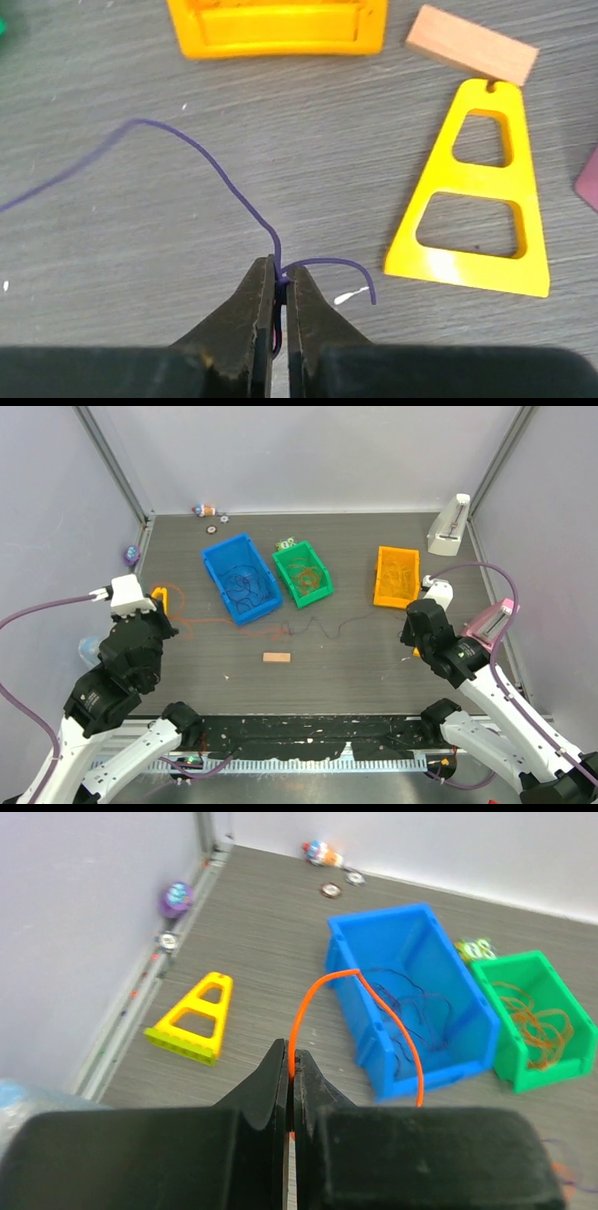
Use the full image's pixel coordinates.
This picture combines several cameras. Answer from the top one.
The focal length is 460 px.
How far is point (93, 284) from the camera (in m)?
0.31
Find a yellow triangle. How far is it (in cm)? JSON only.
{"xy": [469, 270], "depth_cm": 26.9}
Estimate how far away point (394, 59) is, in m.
0.29
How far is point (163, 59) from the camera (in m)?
0.31
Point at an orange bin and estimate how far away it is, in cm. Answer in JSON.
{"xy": [272, 32], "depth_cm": 26.4}
